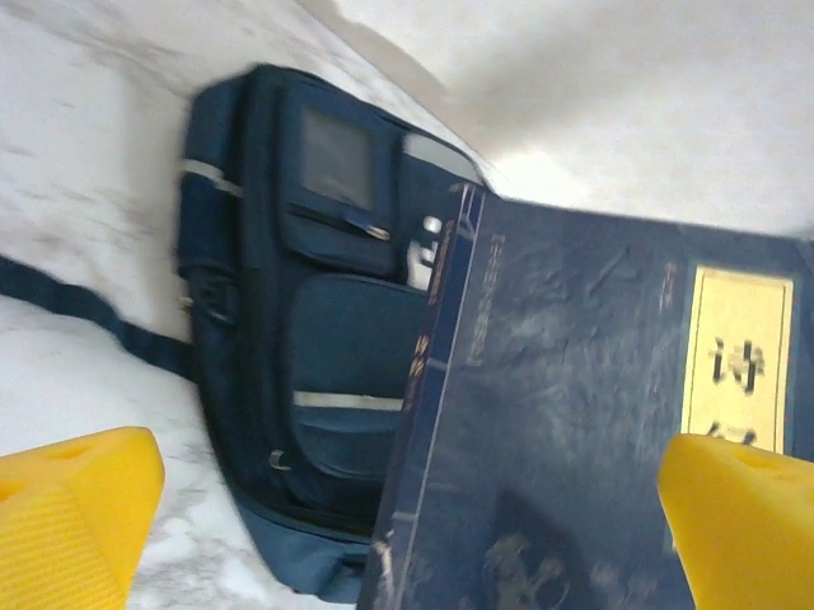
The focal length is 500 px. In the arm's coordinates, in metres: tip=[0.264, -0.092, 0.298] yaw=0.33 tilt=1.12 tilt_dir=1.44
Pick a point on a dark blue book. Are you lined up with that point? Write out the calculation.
Dark blue book: at (572, 421)
Going straight down, the gripper lands at: (79, 499)
Error right in the picture ~ 0.087 m
Error up in the picture ~ 0.021 m
Picture right, in the arm's axes = (cos(yaw), sin(yaw)) = (cos(0.33), sin(0.33)) = (0.946, 0.324)
Picture up, in the arm's axes = (-sin(yaw), cos(yaw)) = (-0.324, 0.946)
Move = error right * picture right + error up * picture up = 0.087 * (0.946, 0.324) + 0.021 * (-0.324, 0.946) = (0.075, 0.048) m
New position = tip + move = (0.264, -0.092) + (0.075, 0.048) = (0.339, -0.044) m
Distance to move = sqrt(0.075**2 + 0.048**2) = 0.089 m
Lined up (within 0.02 m)? 0.089 >= 0.02, so no
